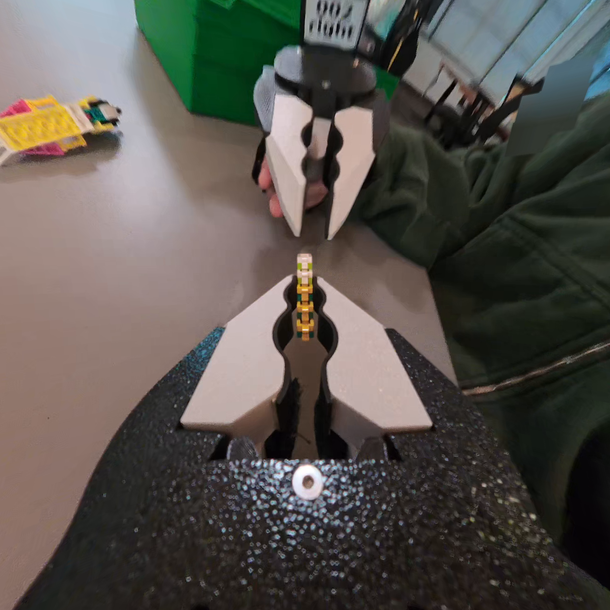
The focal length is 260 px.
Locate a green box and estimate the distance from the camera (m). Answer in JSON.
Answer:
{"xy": [231, 56], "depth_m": 0.246}

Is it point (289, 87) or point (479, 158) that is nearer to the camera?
point (289, 87)

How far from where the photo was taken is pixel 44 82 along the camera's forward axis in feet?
0.68

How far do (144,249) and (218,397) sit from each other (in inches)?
5.65

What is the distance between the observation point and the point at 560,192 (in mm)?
233

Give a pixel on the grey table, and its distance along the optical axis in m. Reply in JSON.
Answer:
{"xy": [132, 264], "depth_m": 0.161}

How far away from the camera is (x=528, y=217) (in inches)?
9.75

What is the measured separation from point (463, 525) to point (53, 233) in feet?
0.72

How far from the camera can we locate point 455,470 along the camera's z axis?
0.06 m

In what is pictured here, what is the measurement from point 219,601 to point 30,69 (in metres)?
0.36

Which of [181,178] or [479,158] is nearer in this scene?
[181,178]

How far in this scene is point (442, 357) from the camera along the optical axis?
0.25 m

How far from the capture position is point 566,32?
13.946 feet

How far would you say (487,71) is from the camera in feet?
15.61

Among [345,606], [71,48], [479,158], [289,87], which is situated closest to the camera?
[345,606]

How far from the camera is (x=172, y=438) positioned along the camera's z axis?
0.199 feet

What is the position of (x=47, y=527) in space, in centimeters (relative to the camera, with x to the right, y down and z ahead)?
(-9.5, 8.3, 9.5)

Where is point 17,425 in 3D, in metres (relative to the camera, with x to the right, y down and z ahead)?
(-0.118, 0.049, 0.105)

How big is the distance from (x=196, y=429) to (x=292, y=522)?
0.03 metres
